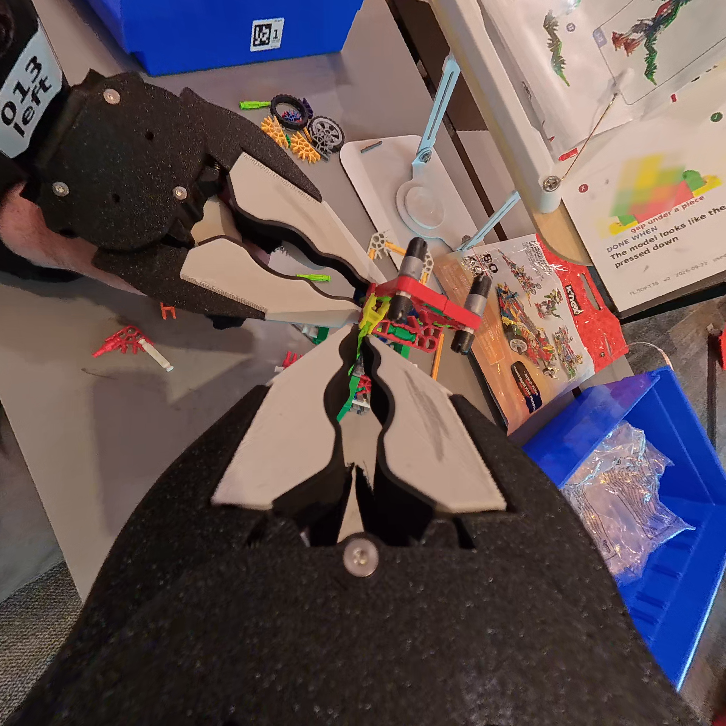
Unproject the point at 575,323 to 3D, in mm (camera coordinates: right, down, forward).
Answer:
(350, -66, 503)

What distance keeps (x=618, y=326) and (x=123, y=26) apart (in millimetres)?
749

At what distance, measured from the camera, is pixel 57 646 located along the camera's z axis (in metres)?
0.684

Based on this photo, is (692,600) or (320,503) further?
(692,600)

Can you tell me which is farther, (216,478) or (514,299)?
(514,299)

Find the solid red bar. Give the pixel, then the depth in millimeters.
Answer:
(428, 302), 134 millimeters

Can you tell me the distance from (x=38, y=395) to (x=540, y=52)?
18.00 inches

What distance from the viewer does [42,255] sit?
171 mm

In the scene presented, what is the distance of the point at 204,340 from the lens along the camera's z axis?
27.8cm

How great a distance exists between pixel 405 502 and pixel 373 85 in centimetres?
56.8

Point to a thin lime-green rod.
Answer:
[359,346]

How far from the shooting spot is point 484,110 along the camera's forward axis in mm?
268

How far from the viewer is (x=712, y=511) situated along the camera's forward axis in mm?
405

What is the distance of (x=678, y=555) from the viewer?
371mm

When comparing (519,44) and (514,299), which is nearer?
(519,44)

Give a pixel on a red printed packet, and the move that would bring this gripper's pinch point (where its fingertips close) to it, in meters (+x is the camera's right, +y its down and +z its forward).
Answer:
[550,314], offset (0.290, -0.060, 0.320)

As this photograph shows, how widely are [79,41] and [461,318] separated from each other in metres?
0.451

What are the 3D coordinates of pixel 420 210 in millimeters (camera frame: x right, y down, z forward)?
(77, -205, 408)

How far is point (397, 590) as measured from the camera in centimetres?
4.7

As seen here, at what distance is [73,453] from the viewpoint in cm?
22.6
